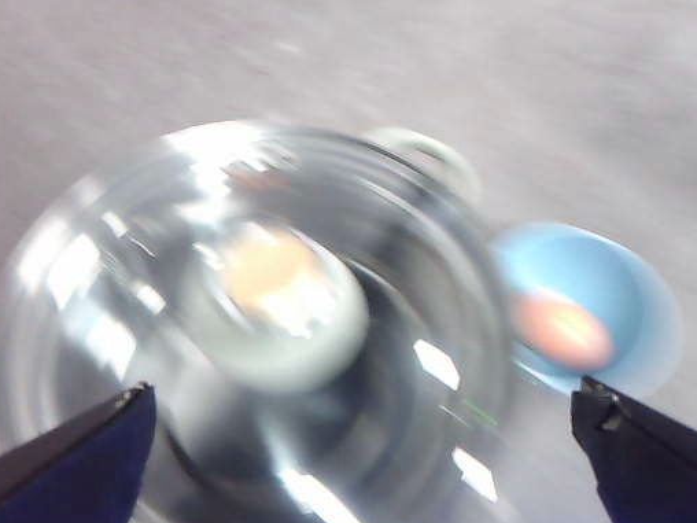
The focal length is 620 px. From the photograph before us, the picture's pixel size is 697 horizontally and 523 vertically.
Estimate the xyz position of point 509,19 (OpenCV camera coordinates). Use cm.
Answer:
(15.7, -23.5, 61.0)

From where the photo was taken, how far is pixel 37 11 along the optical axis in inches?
22.52

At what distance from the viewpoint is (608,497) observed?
0.102 m

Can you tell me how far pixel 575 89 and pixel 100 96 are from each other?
0.416 m

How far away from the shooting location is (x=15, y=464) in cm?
7.8

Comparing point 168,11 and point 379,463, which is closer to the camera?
point 379,463

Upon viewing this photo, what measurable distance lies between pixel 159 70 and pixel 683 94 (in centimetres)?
47.5

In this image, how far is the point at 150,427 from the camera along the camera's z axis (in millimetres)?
110

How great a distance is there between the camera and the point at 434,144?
1.227ft

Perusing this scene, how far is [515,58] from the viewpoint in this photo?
585 millimetres

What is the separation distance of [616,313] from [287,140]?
0.253 meters

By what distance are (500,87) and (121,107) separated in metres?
0.329

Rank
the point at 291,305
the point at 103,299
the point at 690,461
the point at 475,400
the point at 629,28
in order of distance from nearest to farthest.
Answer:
the point at 690,461 → the point at 291,305 → the point at 475,400 → the point at 103,299 → the point at 629,28

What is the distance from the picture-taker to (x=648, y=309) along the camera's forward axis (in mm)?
406

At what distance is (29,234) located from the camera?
1.520ft

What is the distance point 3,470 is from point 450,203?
295 mm

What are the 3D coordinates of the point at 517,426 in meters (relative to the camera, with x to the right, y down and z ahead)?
(0.115, 0.112, 0.418)

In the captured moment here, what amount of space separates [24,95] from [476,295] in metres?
0.417

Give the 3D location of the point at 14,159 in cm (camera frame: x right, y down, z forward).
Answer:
(-25.8, -7.8, 49.4)

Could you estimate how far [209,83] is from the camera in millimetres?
545

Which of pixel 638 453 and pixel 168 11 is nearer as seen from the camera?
pixel 638 453

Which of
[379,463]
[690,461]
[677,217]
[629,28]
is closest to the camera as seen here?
[690,461]

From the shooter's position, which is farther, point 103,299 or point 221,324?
point 103,299
